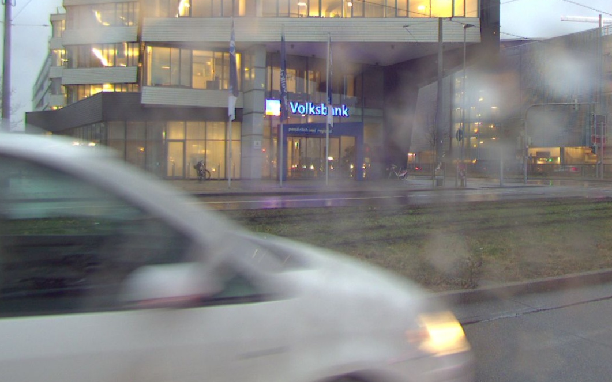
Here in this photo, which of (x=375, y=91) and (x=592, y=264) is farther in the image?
(x=375, y=91)

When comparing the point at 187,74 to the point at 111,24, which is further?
the point at 111,24

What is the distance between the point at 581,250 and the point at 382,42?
28.9m

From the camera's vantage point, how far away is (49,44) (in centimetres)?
7745

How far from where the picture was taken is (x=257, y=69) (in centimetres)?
3578

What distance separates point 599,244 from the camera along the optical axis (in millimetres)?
8659

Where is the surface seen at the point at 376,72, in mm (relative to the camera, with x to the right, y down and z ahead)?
(5580, -9009, 43903)

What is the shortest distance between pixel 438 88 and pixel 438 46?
2230mm

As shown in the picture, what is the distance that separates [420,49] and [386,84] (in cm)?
534

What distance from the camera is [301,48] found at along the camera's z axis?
37910 millimetres

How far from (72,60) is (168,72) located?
25.3 meters

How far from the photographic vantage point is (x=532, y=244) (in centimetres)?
892

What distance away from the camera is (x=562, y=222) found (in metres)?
11.8

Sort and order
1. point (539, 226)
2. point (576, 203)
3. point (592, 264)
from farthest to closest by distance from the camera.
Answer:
point (576, 203) > point (539, 226) > point (592, 264)

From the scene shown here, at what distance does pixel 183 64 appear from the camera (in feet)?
121

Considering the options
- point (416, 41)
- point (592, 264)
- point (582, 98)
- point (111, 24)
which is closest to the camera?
point (592, 264)

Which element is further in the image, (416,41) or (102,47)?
(102,47)

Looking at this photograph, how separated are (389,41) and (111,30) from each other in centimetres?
3094

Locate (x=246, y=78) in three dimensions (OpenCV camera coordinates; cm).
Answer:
(-375, -701, 3650)

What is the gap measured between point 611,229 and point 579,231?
3.14 feet

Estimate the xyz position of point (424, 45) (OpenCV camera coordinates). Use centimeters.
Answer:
(767, -908, 3591)

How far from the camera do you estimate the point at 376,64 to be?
42636mm

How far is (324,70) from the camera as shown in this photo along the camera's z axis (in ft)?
87.2
